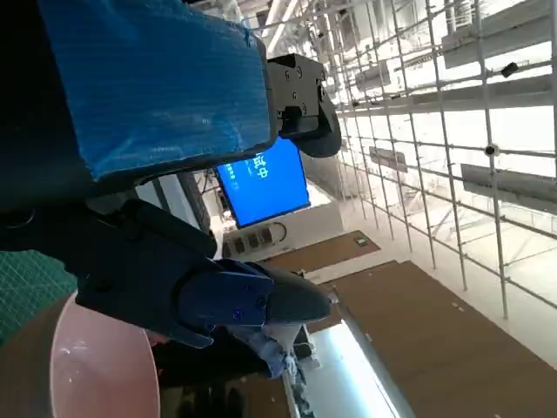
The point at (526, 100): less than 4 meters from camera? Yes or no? Yes.
